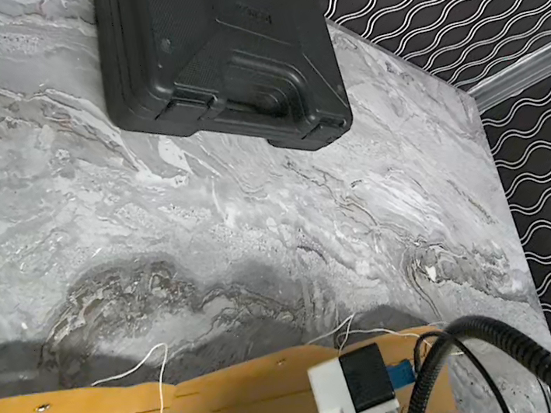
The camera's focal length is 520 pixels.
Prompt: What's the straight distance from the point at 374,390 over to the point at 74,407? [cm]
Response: 16.3 cm

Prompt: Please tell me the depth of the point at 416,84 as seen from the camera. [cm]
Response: 77.0 cm

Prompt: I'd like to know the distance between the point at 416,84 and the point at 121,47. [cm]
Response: 51.5 cm

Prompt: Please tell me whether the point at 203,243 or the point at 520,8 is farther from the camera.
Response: the point at 520,8

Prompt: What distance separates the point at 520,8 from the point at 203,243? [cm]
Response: 62.4 cm

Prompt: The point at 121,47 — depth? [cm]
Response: 37.7 cm

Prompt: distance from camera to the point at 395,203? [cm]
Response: 62.3 cm

